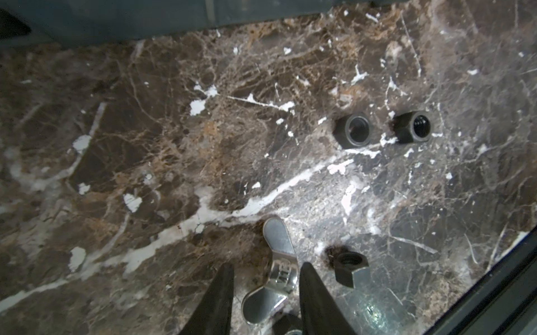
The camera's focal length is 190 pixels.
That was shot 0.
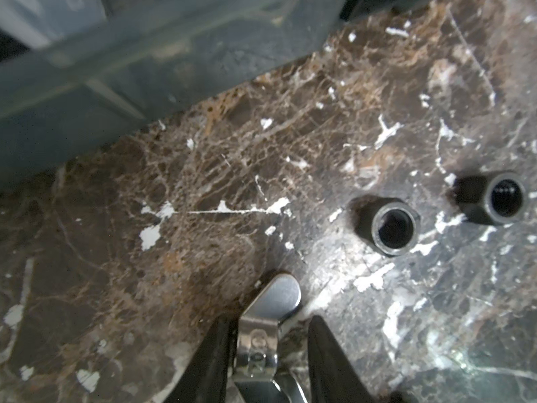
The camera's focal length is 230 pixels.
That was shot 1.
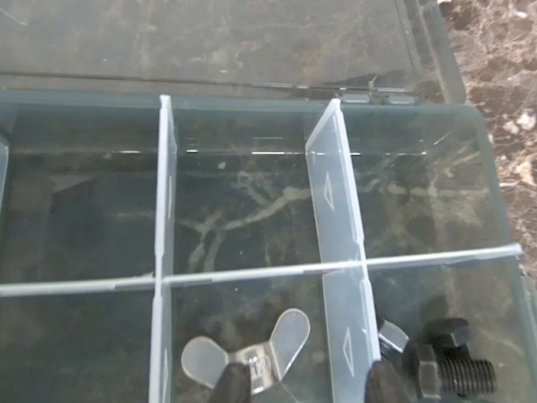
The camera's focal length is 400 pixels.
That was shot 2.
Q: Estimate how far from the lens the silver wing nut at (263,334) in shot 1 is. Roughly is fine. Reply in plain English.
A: 89 millimeters or so.
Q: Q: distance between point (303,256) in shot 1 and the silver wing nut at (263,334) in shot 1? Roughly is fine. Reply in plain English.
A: Looks like 34 millimeters.
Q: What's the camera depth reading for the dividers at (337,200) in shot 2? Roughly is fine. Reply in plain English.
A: The dividers at (337,200) in shot 2 sits about 168 millimeters away.
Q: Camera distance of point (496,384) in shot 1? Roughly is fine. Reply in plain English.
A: The depth is 109 millimeters.
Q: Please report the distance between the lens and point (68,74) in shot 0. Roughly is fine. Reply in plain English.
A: The depth is 101 millimeters.
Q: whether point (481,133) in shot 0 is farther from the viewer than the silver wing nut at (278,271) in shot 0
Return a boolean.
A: true
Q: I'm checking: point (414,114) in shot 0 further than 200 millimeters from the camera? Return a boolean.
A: false
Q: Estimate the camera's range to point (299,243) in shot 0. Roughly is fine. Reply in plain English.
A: Its depth is about 127 millimeters.
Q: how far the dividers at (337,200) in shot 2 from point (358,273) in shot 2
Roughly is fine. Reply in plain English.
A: Close to 31 millimeters.
